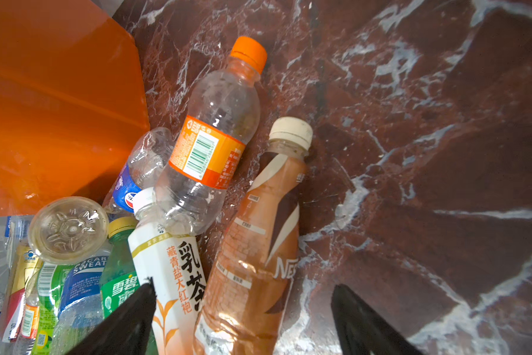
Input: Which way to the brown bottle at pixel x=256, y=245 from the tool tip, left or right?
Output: right
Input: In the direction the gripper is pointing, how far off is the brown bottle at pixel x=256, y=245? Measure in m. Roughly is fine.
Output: 0.03
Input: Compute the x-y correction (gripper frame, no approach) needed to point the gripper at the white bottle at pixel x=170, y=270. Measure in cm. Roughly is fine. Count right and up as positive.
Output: -6, -5
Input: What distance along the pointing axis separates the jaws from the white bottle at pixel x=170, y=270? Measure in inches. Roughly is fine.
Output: 2
